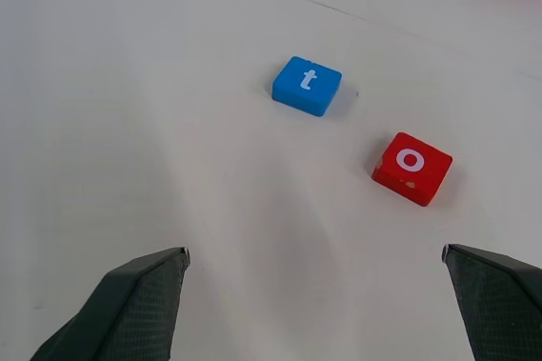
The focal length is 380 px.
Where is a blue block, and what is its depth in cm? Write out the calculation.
Position in the image: (306, 85)
Endpoints: (278, 75), (333, 96)
Apparent size = √((333 - 278)² + (96 - 75)²) = 59 px
Physical size ≈ 3.2 cm
Depth = focal length · physical size / apparent size = 380 · 3.2 / 59 = 20.6 cm
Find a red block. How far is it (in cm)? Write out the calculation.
Position in the image: (411, 169)
Endpoints: (383, 153), (440, 183)
Apparent size = √((440 - 383)² + (183 - 153)²) = 64 px
Physical size ≈ 3.1 cm
Depth = focal length · physical size / apparent size = 380 · 3.1 / 64 = 18.4 cm
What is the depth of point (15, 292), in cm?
13.9
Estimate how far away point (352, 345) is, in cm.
14.3
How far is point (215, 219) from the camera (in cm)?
16.5
